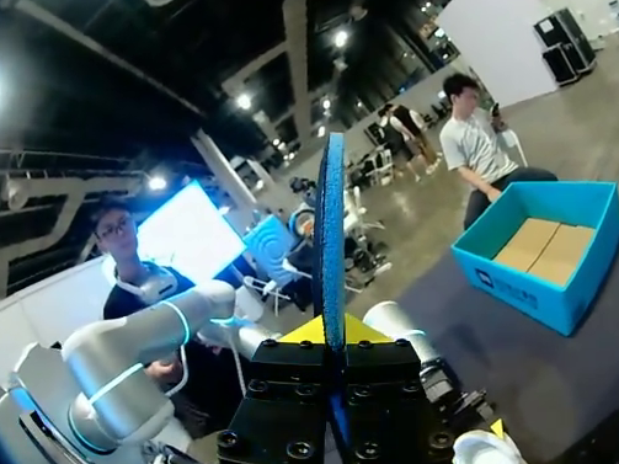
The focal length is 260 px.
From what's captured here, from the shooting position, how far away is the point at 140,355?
35.2cm

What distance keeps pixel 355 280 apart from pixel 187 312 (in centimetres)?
290.5

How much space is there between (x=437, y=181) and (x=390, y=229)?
1.260 meters

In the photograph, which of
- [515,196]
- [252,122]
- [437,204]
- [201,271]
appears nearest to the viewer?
[515,196]

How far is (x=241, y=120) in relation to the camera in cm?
586.4

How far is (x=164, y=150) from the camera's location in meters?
5.085

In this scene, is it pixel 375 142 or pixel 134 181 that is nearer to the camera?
pixel 134 181

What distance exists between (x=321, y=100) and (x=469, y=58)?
401.0 cm

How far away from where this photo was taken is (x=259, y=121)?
624.9 cm

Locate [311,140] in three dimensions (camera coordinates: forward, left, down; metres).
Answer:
(6.556, -0.035, -2.398)

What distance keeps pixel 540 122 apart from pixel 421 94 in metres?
3.945

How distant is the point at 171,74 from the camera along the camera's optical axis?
3733mm

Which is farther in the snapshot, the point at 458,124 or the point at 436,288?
the point at 458,124

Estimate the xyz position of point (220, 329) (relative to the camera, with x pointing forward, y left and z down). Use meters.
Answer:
(0.595, 0.227, 0.244)

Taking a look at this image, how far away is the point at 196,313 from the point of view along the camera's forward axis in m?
0.512

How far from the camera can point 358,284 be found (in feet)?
10.027

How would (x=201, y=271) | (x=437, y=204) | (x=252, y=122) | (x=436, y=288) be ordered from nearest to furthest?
(x=436, y=288) → (x=201, y=271) → (x=437, y=204) → (x=252, y=122)

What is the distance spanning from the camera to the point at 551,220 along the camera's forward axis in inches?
19.24

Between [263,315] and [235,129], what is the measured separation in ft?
14.503

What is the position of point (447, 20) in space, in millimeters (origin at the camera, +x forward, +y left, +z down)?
(3752, -2973, -4805)

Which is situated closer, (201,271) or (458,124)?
(458,124)

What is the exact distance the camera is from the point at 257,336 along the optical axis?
0.577m

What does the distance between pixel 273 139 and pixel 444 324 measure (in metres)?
6.635
